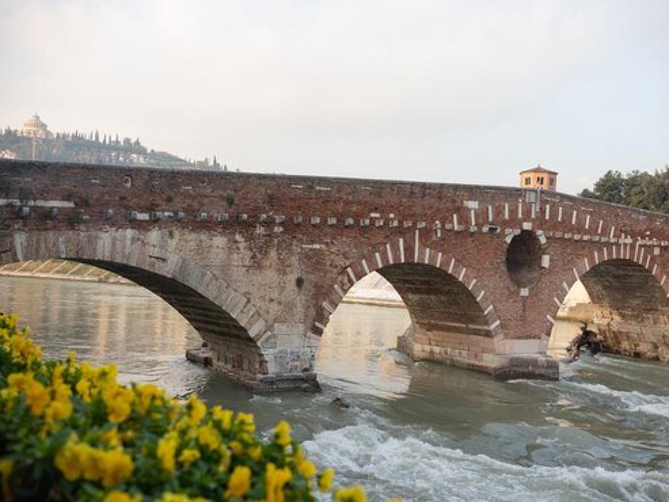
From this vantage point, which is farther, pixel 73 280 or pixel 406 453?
pixel 73 280

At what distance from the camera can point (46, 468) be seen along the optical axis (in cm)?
353

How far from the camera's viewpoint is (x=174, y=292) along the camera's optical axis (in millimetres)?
17651

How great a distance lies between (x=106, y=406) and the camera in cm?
433

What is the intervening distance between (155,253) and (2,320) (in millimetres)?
8170

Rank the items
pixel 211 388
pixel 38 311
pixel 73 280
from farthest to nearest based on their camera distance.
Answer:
pixel 73 280
pixel 38 311
pixel 211 388

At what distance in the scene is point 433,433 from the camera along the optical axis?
50.9 feet

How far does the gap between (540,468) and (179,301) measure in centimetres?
899

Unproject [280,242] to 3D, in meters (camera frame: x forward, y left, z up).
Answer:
(17.20, 1.20, 0.20)

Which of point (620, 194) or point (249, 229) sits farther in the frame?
point (620, 194)

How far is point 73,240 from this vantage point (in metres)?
14.8

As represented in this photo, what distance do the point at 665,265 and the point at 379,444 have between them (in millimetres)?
15324

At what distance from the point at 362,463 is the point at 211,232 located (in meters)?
6.00

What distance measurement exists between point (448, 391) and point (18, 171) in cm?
1133

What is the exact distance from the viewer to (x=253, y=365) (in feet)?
57.0

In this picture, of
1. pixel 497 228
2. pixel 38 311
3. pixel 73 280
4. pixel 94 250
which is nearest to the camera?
pixel 94 250

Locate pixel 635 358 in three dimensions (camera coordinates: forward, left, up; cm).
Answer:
(2740, -1073, -385)

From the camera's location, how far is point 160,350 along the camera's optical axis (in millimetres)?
23797

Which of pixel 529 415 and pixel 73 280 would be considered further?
pixel 73 280

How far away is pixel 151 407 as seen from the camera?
181 inches

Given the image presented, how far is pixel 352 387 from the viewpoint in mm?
19695

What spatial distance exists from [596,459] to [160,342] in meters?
15.6

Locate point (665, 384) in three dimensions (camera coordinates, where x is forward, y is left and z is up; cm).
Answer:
(2268, -977, -395)
